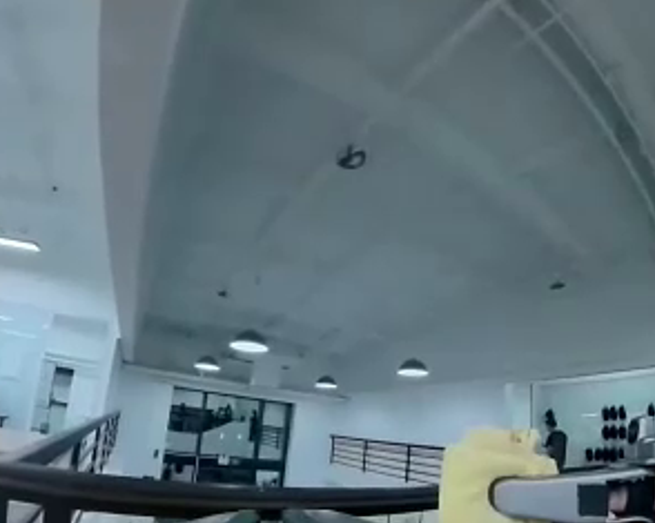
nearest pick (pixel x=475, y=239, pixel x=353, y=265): pixel x=475, y=239
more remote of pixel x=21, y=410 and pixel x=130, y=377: pixel x=130, y=377
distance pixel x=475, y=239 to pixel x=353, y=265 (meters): 1.60
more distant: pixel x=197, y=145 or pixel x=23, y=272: pixel x=23, y=272
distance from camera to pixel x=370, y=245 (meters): 4.32
